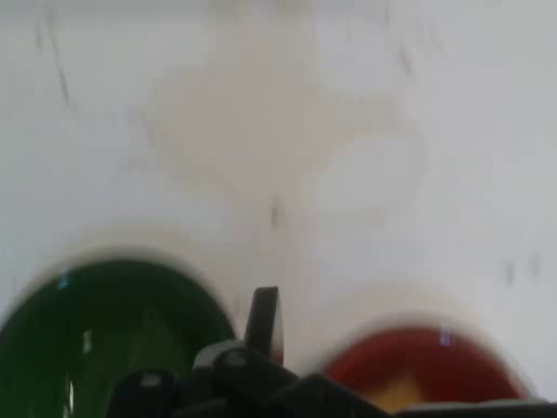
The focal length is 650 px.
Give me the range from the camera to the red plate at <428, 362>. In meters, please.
0.436 meters

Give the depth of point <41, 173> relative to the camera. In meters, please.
0.477 meters

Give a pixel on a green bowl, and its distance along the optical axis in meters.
<75, 362>, 0.437 meters

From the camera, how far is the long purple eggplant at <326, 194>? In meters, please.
can't see any long purple eggplant

